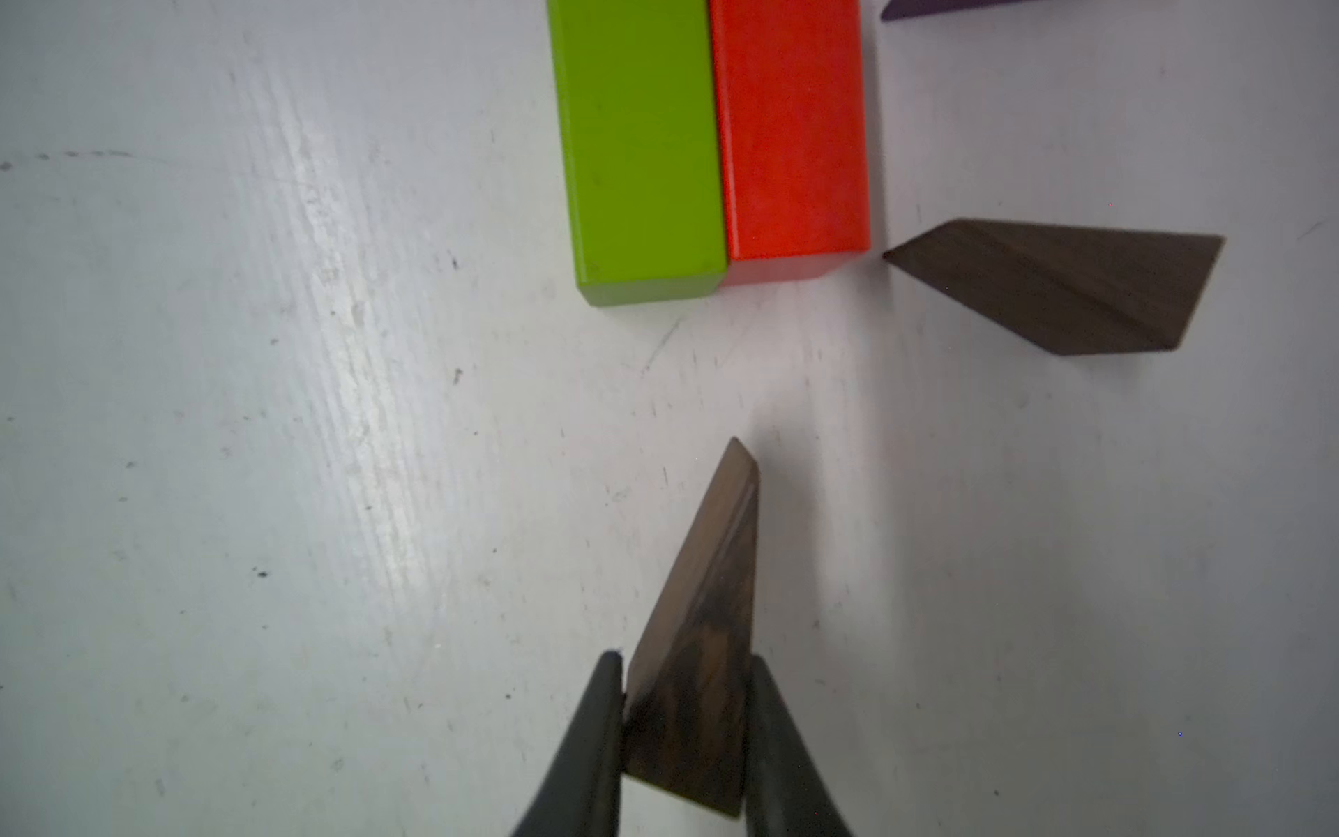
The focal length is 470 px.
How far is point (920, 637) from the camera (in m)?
0.14
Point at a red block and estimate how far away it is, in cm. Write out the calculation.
Location: (791, 132)
Edge pixels: (719, 131), (865, 123)
Span in pixels = √((865 - 719)² + (131 - 123)²) = 146 px
Real span ≈ 3.0 cm
Distance from the camera = focal length × real span / span in pixels = 470 × 3.0 / 146 = 9.7 cm
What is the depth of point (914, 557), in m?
0.14
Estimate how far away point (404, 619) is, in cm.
12.1
